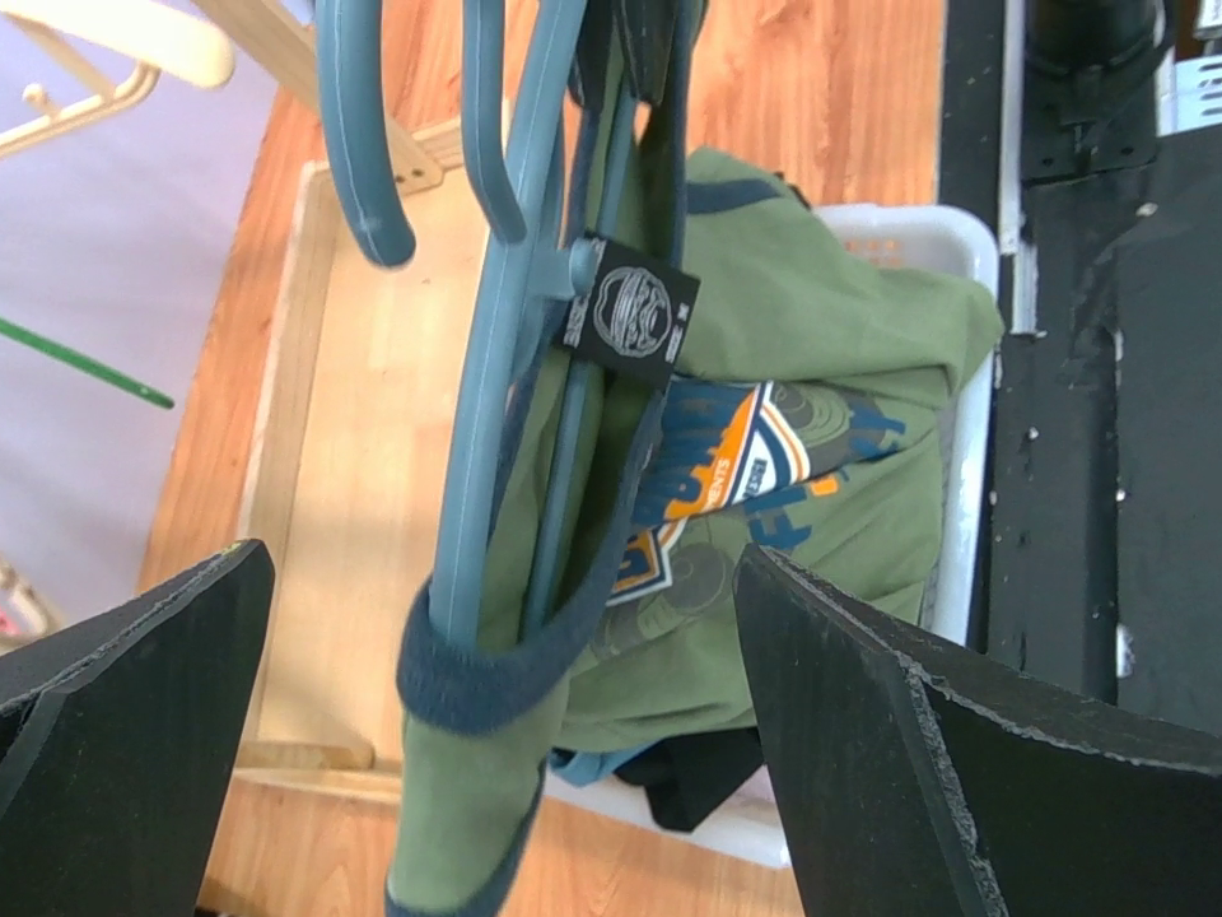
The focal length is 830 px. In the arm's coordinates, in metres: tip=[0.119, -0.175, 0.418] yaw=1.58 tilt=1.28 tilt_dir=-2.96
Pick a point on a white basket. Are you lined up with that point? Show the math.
White basket: at (905, 237)
Spot straight below the gripper: (856, 713)
Gap right in the image ≈ 0.072 m
Gap up in the image ≈ 0.248 m
Image right, in the arm's axes = (cos(yaw), sin(yaw)) = (cos(1.58), sin(1.58)) = (-0.009, 1.000)
Image up, in the arm's axes = (-sin(yaw), cos(yaw)) = (-1.000, -0.009)
Move = gap right × image right + gap up × image up = 0.072 × (-0.009, 1.000) + 0.248 × (-1.000, -0.009) = (-0.249, 0.070) m
New position = tip + move = (0.119, -0.175) + (-0.249, 0.070) = (-0.130, -0.105) m
Distance to move = √((-0.249)² + 0.070²) = 0.259 m
Lined up (within 0.02 m)? 0.259 ≥ 0.02, so no
